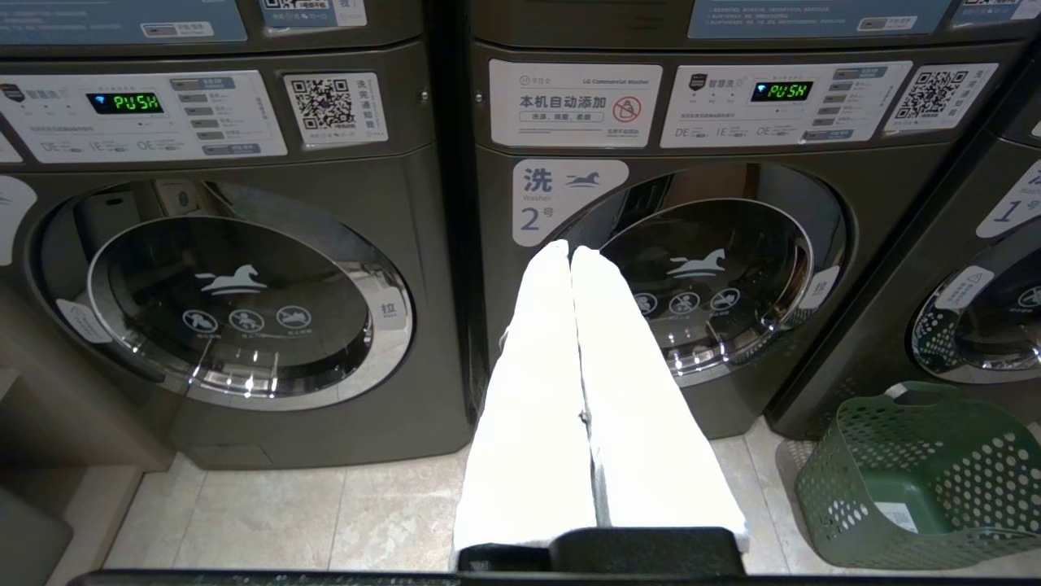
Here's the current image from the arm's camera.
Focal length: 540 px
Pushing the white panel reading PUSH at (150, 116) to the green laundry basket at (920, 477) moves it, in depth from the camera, farther
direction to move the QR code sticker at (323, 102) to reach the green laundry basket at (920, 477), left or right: right
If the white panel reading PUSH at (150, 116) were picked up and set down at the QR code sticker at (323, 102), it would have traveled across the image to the right.
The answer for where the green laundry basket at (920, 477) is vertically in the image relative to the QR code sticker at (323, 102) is down.
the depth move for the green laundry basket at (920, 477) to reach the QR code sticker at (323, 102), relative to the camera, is closer
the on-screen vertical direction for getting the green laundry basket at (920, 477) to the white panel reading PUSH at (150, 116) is up
